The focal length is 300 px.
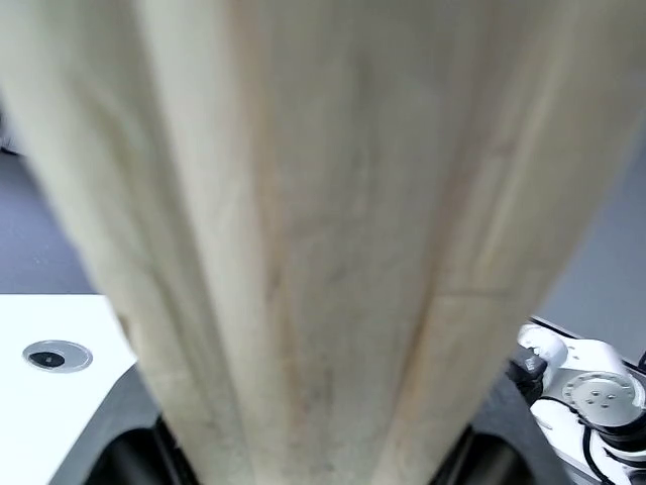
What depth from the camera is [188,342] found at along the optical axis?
49 millimetres

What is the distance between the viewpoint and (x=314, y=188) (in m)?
0.042

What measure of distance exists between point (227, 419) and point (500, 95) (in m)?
0.066

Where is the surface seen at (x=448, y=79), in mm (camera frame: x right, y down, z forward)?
(16, -24, 40)

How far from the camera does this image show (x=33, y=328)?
33.4cm

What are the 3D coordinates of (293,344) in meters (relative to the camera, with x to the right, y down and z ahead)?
(-0.005, 0.013, 0.049)

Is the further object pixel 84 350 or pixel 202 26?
pixel 84 350

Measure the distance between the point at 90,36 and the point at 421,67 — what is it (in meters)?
0.043

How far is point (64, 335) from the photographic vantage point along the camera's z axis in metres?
0.346

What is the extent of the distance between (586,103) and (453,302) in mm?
32

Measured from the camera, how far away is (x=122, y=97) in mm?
42

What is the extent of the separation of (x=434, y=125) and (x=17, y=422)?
0.345 m

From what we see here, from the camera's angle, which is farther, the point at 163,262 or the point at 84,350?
the point at 84,350

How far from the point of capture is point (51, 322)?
0.357 m

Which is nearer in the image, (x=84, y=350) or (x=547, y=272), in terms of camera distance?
(x=547, y=272)

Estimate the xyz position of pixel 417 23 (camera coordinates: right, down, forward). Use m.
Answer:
(0.012, -0.029, 0.038)

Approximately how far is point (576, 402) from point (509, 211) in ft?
1.208

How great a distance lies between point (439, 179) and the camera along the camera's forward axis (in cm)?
4.2

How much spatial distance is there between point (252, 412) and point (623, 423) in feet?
1.367

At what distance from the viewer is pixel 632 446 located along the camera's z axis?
0.312 meters

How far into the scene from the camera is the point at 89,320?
38.9 centimetres
